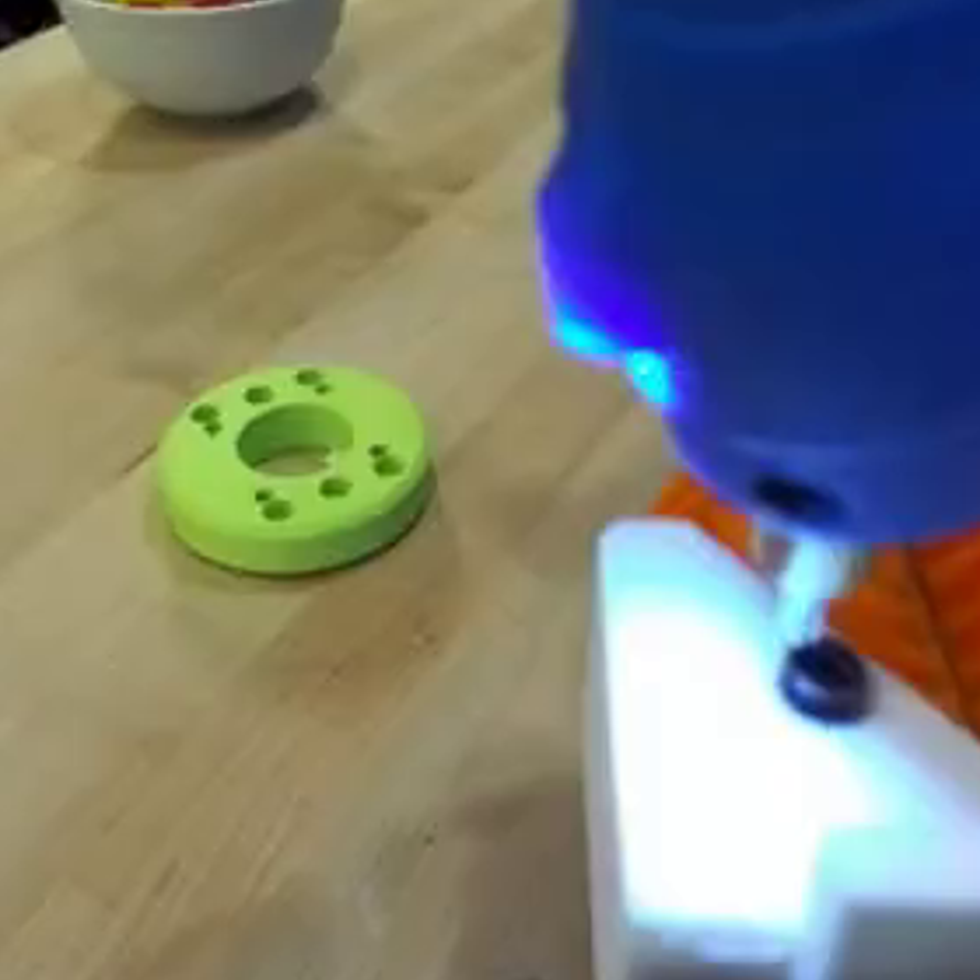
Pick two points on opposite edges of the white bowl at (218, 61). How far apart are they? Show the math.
Actual span ≈ 13.2 cm
Opposite edges: (61, 14), (341, 14)
Span in pixels = 341 − 61 = 280 px
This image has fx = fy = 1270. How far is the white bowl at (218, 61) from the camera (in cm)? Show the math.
Distance from the camera = focal length × actual span ÷ span in pixels = 1270 × 13.2 ÷ 280 = 59.9 cm
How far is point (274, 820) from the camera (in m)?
0.327
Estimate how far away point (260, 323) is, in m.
0.509
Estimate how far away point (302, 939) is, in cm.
30.0
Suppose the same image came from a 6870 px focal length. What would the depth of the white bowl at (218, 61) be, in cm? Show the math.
Distance from the camera = focal length × actual span ÷ span in pixels = 6870 × 13.2 ÷ 280 = 323.9 cm
